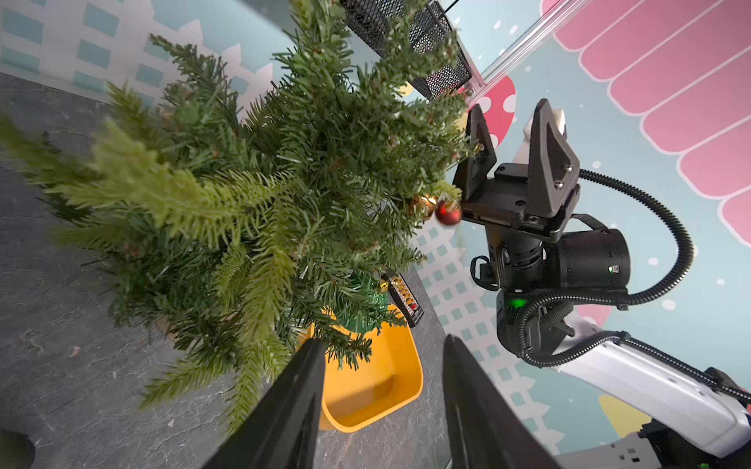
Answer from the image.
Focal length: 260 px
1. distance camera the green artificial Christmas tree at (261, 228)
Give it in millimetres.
136
